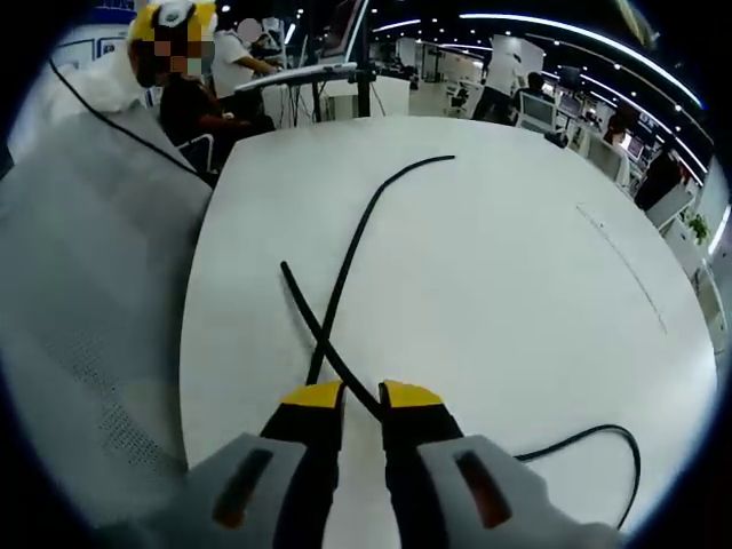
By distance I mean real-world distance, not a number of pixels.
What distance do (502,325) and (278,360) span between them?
0.516ft

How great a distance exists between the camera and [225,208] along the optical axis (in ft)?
0.821

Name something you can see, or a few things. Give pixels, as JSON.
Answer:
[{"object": "black cable", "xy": [356, 245]}]

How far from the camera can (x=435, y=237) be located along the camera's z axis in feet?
0.700

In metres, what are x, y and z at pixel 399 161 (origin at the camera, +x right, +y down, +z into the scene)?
(0.049, -0.164, 0.319)

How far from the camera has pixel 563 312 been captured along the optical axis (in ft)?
0.514

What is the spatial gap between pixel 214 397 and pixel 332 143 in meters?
0.401

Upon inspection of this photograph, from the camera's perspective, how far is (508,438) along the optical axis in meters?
0.102

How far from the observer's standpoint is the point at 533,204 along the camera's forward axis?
266 mm

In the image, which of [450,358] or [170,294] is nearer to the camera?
[450,358]

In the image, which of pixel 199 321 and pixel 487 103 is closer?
pixel 199 321

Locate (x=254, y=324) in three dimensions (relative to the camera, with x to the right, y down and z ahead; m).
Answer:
(-0.079, 0.035, 0.155)

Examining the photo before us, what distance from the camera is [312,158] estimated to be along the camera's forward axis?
33.1cm

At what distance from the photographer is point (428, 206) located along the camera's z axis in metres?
0.246

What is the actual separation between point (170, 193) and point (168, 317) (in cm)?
16.2

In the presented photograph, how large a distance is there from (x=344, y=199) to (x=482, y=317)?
0.182 metres

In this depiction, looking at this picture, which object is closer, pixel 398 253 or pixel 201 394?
pixel 201 394

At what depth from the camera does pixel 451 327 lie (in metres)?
0.155
